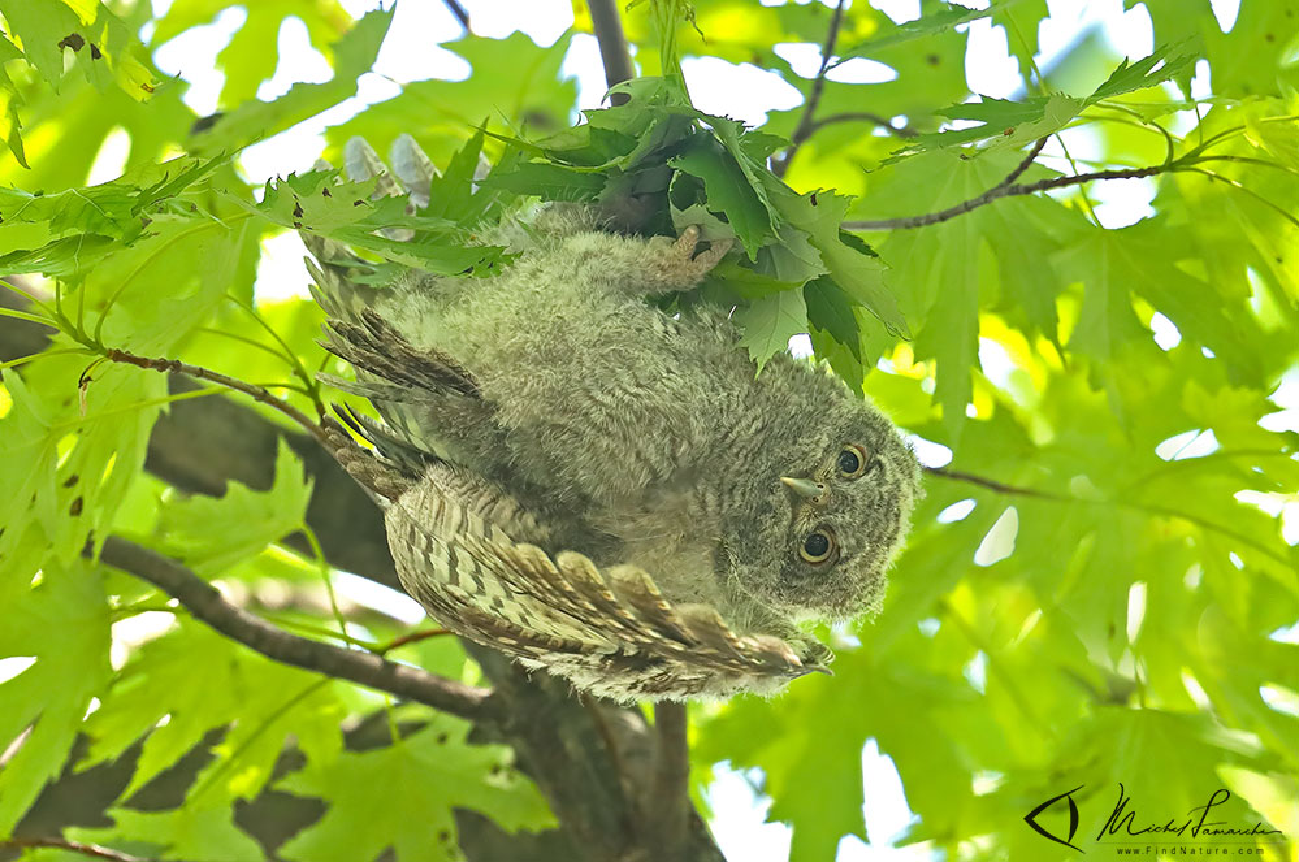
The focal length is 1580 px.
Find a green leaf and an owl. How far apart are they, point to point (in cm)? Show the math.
Green leaf: pixel (1051, 105), depth ~ 40.9 cm
Owl: pixel (611, 459), depth ~ 39.1 cm
Offset across the image ~ 14.5 cm
Depth offset = 40.9 - 39.1 = 1.8 cm
Total distance = sqrt(offset across the image**2 + depth offset**2) = sqrt(14.5**2 + 1.8**2) = 14.6 cm
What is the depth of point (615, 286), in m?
0.40
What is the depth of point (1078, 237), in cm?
59.9
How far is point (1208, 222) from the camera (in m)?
0.60
